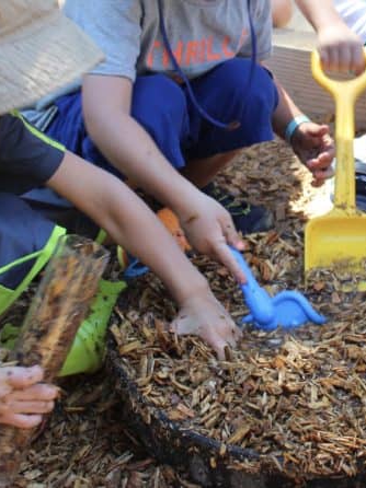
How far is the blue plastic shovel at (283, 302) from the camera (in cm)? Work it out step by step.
Edges: (234, 257), (325, 320)
True span ≈ 21.2 cm
Span in the image = √((325 − 234)² + (320 − 257)²) = 111 px
Focal length ≈ 930 px
Distance = focal length × true span / span in the image = 930 × 21.2 / 111 = 177.6 cm
